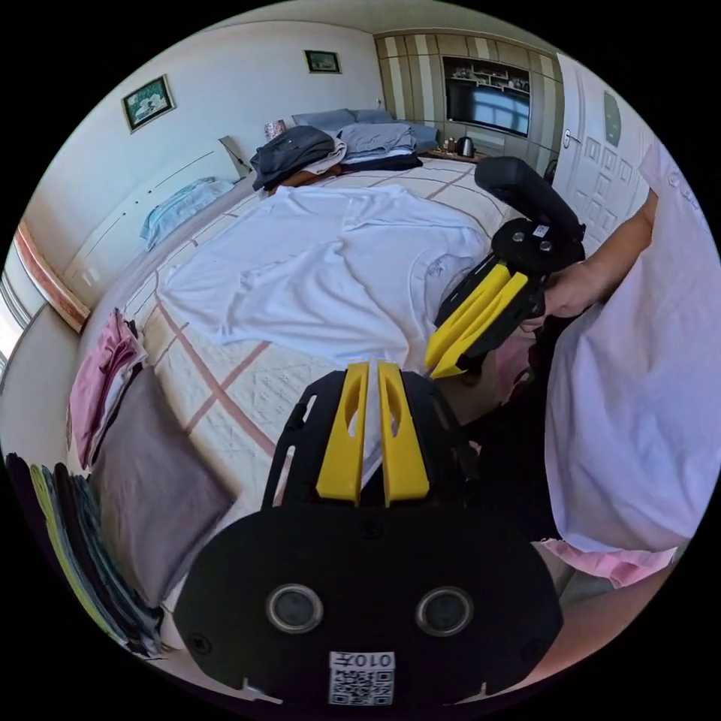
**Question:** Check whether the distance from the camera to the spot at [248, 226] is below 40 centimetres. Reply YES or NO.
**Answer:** NO

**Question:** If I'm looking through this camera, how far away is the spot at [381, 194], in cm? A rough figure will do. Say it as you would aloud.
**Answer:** forty-six centimetres

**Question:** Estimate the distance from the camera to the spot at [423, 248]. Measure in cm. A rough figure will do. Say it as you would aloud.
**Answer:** thirty-three centimetres

